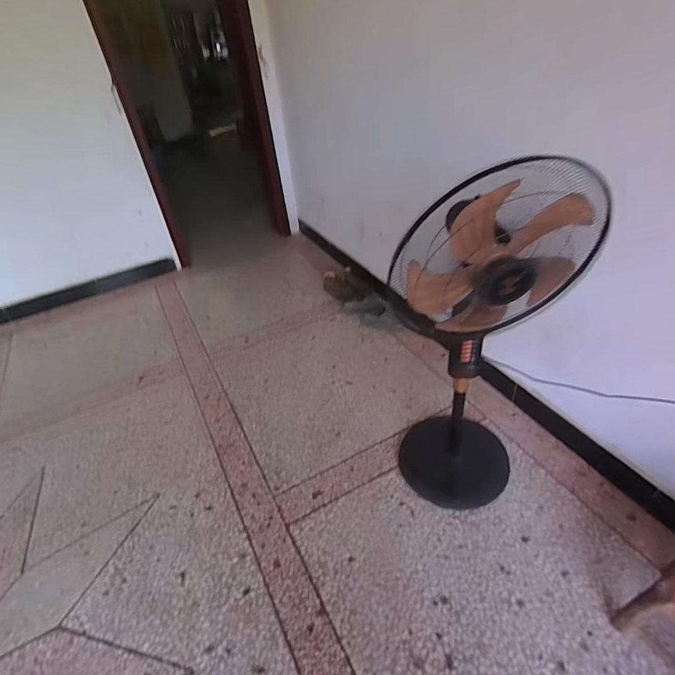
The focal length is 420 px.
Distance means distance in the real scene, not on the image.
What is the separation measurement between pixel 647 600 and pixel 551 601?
28.9 centimetres

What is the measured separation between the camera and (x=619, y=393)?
4.575ft

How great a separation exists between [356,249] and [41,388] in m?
1.934

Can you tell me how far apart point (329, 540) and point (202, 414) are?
0.875 m

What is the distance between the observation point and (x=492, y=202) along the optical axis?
79.0 centimetres

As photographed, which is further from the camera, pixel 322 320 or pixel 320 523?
pixel 322 320

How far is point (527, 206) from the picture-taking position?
0.845 meters

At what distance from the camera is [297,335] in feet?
7.818

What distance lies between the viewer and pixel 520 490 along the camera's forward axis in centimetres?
152.8

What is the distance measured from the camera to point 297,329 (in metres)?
2.429

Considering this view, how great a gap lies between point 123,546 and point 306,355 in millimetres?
1168

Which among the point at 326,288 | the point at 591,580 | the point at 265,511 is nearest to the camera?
the point at 591,580

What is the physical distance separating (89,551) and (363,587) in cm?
98.5

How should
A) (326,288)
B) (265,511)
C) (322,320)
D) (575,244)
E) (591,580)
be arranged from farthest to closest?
(326,288) → (322,320) → (265,511) → (591,580) → (575,244)

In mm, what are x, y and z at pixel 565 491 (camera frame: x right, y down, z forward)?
(816, 551, 1499)

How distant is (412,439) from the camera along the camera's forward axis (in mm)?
1736

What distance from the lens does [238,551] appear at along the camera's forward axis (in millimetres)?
1450

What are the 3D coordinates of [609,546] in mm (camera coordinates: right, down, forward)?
(877, 673, 1350)

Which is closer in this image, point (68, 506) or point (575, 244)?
point (575, 244)

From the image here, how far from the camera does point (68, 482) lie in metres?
1.730

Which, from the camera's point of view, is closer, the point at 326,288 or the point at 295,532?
the point at 295,532

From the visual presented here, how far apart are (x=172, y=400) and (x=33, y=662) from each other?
1.048 metres

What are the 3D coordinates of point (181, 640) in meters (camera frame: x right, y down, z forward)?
(-0.469, 0.908, 1.249)
